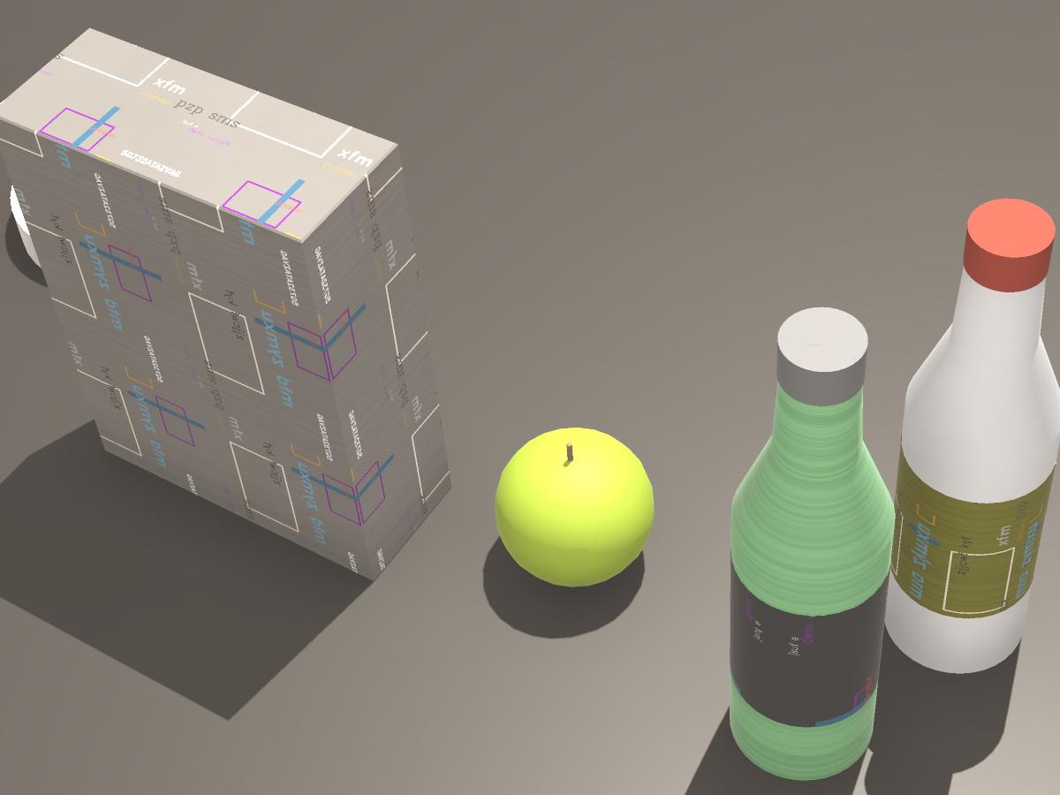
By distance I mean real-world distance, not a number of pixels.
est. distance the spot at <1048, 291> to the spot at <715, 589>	9.8 in
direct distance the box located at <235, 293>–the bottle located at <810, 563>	10.0 in
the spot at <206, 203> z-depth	30.1 in
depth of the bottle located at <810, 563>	28.2 in
